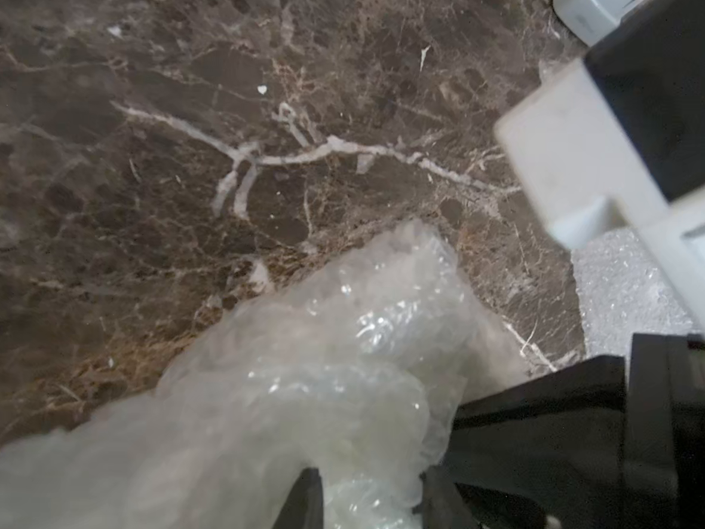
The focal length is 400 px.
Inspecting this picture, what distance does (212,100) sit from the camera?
16.5 centimetres

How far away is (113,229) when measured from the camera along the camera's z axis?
0.470 feet

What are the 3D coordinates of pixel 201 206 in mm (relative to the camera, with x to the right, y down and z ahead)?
(-58, -21, 158)

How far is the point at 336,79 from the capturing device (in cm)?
19.5

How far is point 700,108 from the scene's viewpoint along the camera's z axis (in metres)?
0.063

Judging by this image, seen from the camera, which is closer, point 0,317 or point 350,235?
point 0,317

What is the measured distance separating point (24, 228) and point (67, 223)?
11 mm

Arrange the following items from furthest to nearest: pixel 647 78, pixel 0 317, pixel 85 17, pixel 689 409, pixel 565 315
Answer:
pixel 565 315
pixel 85 17
pixel 0 317
pixel 689 409
pixel 647 78

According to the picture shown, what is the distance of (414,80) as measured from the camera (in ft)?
0.722

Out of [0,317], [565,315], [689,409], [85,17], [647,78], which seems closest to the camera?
[647,78]

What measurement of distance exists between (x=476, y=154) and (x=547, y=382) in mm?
153

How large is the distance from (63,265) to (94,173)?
0.031 metres

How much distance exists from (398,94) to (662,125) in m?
0.162

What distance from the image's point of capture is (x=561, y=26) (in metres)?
0.301

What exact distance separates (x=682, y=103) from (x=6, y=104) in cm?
18.1

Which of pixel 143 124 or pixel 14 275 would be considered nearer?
pixel 14 275

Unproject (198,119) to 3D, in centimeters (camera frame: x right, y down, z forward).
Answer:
(-6.1, -5.4, 16.2)

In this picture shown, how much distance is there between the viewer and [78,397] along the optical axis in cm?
13.3

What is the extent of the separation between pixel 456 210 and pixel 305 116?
9.5cm

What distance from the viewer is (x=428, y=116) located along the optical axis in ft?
0.728

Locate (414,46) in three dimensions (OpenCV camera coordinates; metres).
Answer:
(0.035, -0.114, 0.223)

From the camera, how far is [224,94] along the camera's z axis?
0.550 feet

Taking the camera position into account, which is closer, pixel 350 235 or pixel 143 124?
pixel 143 124
